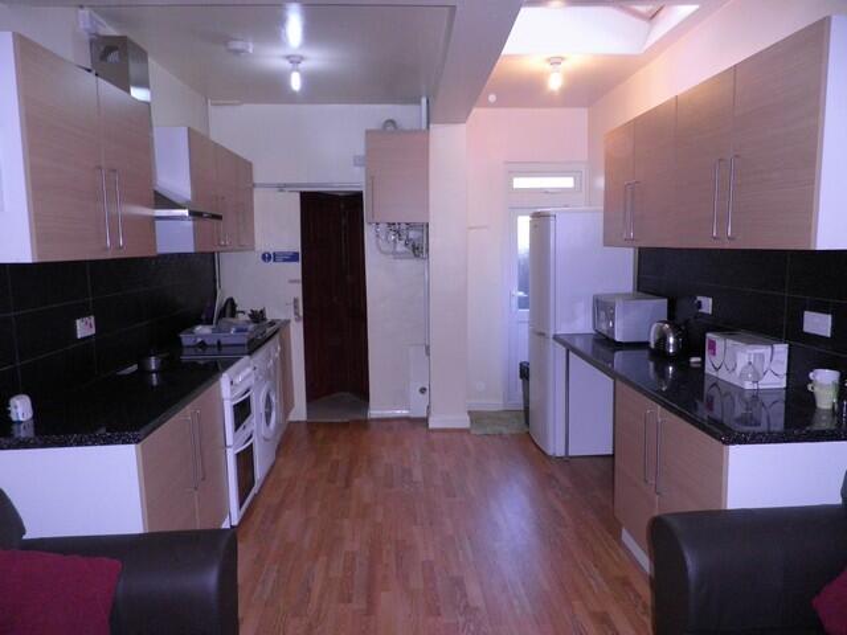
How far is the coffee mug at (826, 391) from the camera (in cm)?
228.4
